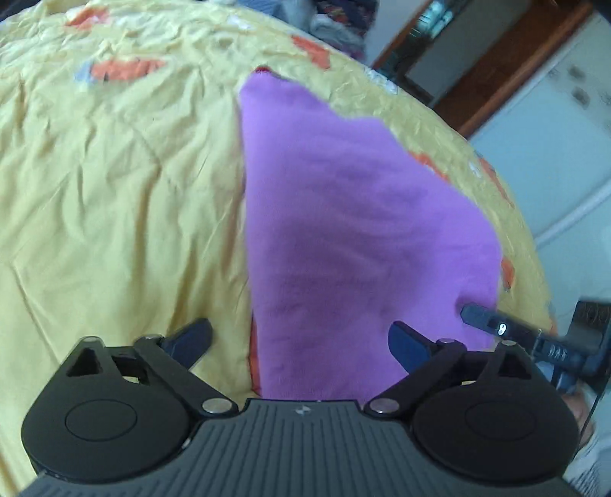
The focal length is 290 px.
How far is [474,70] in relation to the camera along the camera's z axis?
72.92 inches

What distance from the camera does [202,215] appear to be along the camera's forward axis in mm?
174

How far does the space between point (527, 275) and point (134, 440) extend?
2.085 ft

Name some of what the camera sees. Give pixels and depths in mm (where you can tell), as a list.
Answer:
- yellow floral bedspread [115, 191]: 148 mm
- purple garment [344, 229]

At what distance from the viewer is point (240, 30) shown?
35.3cm

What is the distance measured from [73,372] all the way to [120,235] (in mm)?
97

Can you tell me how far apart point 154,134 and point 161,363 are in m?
0.177

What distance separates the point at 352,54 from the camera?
164.0 cm

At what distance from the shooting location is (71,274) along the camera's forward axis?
115mm

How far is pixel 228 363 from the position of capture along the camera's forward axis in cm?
14.0

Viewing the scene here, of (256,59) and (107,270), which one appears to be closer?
(107,270)

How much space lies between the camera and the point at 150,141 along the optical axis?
176mm

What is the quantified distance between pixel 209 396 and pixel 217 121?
0.226 meters

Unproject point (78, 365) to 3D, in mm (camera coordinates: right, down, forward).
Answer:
(-72, 35, 66)

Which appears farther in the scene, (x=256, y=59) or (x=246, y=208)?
(x=256, y=59)

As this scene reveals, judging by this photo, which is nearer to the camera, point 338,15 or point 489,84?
point 338,15

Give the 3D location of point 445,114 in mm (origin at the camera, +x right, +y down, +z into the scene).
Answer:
(1297, -1278, 2076)

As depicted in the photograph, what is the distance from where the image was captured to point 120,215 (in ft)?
0.472
